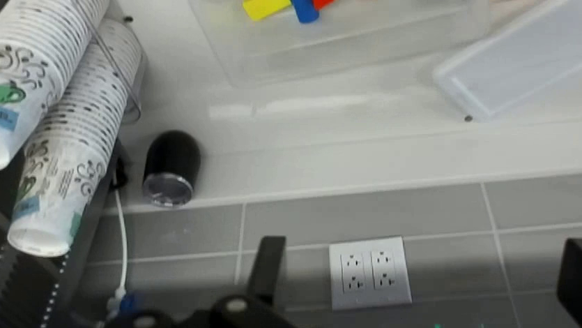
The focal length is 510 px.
Operator: Estimate the real-world distance between the point at (x=40, y=10) and the point at (x=445, y=139). A rough figure will do.
Robot: 63cm
Operator: Guess how far the point at (x=217, y=14) is from the lens. A rough figure will do.
Robot: 68cm
Operator: The point at (x=369, y=78) closer than 56cm to the lens? (yes/no)
Robot: No
Operator: Find the depth of the point at (x=40, y=10). A rough figure will do.
Robot: 54cm
Operator: please estimate depth for the point at (x=68, y=289)
A rough figure will do.
Robot: 73cm
Operator: How far from the point at (x=68, y=289) is the point at (x=231, y=55)? A rough figure will do.
Robot: 40cm
Operator: Is the point at (x=231, y=55) nearer to the camera than the point at (x=445, y=139), or the other way round?
Robot: The point at (x=231, y=55)
Operator: Say the depth of the point at (x=194, y=83). A rough figure will do.
Robot: 79cm
